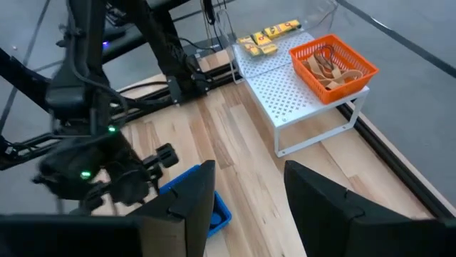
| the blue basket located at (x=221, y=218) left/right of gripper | left |
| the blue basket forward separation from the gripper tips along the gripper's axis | 32.0cm |
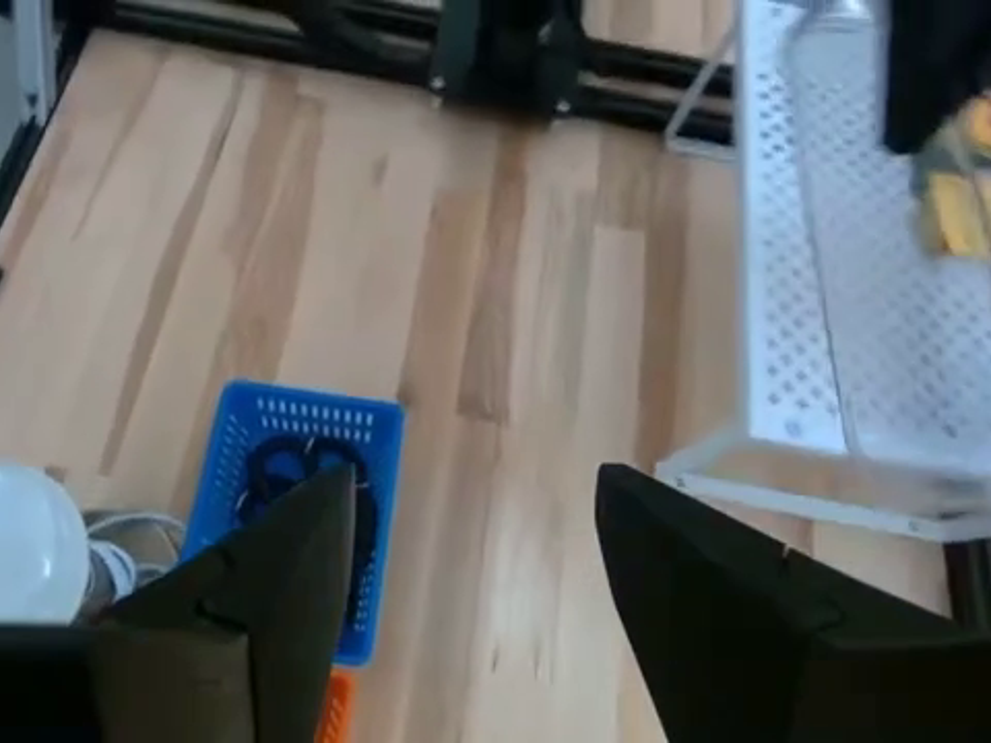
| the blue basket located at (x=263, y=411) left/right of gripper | left |
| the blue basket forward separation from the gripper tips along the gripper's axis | 30.8cm |
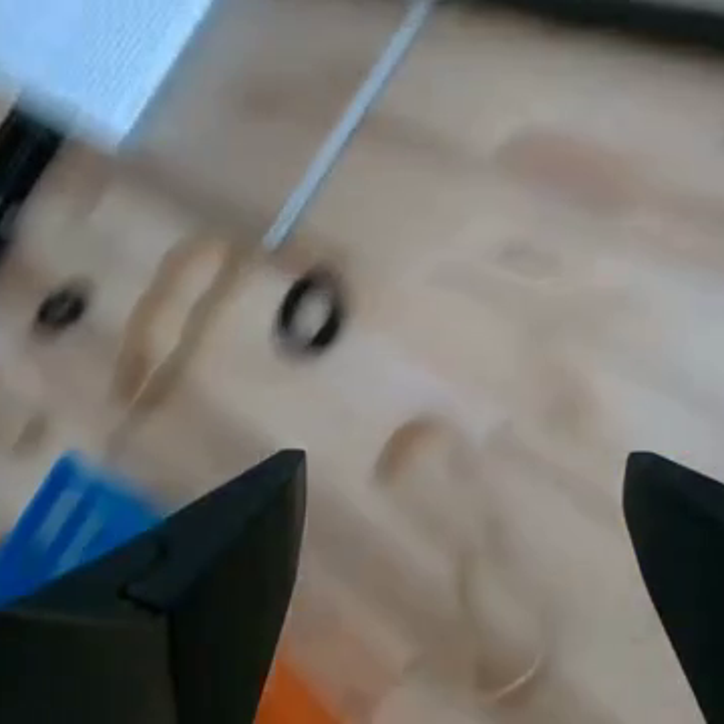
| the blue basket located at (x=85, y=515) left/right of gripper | left |
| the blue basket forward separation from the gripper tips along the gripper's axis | 27.2cm |
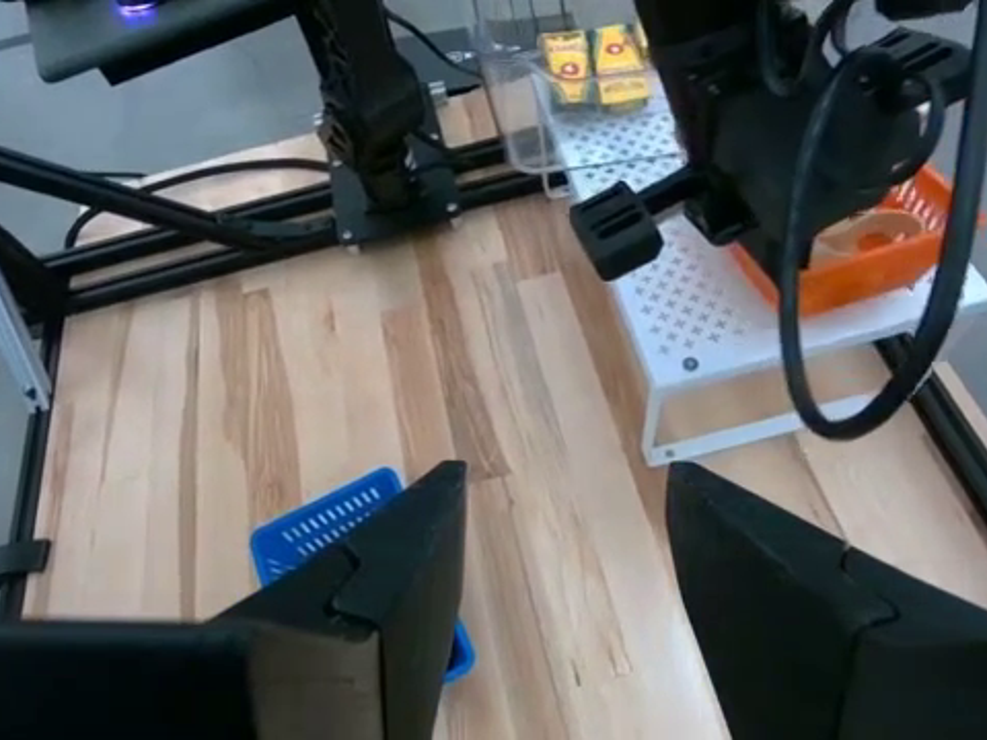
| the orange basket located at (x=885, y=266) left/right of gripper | right |
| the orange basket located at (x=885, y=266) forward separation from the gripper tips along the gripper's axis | 28.4cm |
